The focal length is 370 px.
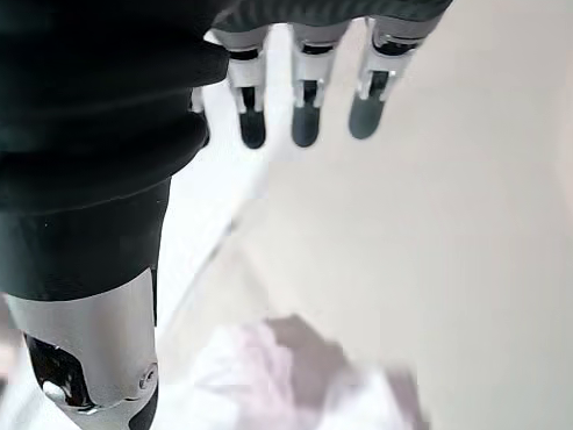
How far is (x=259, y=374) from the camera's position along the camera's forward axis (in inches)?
12.62

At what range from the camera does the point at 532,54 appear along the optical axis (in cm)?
31.8

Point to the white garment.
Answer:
(270, 421)

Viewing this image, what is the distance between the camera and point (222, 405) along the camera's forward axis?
1.073 ft

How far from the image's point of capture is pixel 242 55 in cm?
12.6

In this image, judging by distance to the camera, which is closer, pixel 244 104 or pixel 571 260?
pixel 244 104

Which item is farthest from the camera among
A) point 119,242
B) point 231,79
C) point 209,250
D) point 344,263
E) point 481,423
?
point 209,250

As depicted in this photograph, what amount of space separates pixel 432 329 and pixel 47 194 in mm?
257

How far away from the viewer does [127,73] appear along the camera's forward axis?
4.8 centimetres

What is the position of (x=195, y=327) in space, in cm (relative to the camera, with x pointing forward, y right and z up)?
(42.4, -10.9, -13.5)

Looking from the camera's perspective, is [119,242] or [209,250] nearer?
[119,242]

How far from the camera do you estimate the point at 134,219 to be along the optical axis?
59mm

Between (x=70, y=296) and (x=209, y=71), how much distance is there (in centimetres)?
4.5

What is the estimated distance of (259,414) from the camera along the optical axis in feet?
0.98

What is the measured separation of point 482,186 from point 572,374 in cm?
13.2

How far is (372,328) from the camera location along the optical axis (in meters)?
0.28

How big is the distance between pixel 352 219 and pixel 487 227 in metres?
0.11

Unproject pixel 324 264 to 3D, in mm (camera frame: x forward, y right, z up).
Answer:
(340, 35, -46)
